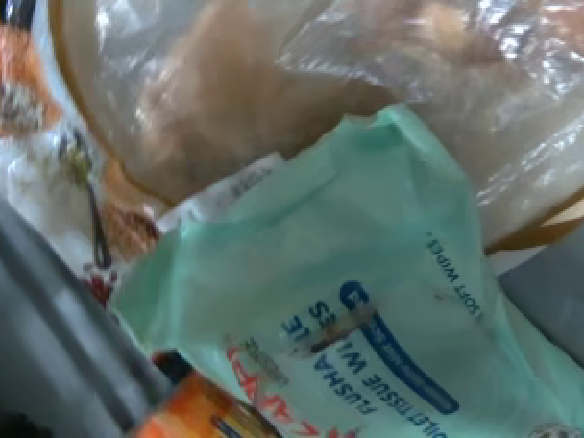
Query: Between the surface at (118, 243) and the surface at (352, 327), which is at greater depth?
Result: From the camera's viewpoint, the farther of the surface at (118, 243) and the surface at (352, 327) is the surface at (118, 243).
Query: please estimate depth for the surface at (20, 123)
No need to be exact.
Result: The depth of the surface at (20, 123) is 15 cm.
Query: If you measured from the camera, would the surface at (504, 348) or the surface at (6, 264) be closer?
Result: Of the surface at (504, 348) and the surface at (6, 264), the shallower in depth is the surface at (504, 348).
Query: How far is the surface at (352, 327) located from the surface at (83, 77)? No need to be exact.
Result: The actual distance between the surface at (352, 327) and the surface at (83, 77) is close to 8 cm.
Query: what is distance of the surface at (83, 77) to the camera
No need to be exact.
Result: The depth of the surface at (83, 77) is 14 cm.
Query: Range to the surface at (194, 6)? No need to be exact.
Result: Along the camera's viewing axis, the surface at (194, 6) is 13 cm out.
Query: I want to know how far the surface at (6, 264) is from the surface at (194, 6). No need to be exact.
Result: As the crow flies, the surface at (6, 264) to the surface at (194, 6) is 9 cm.
Query: Measure how far the surface at (20, 123) and the surface at (118, 243) are from each other. No need to be exact.
Result: The surface at (20, 123) and the surface at (118, 243) sit about 4 cm from each other.
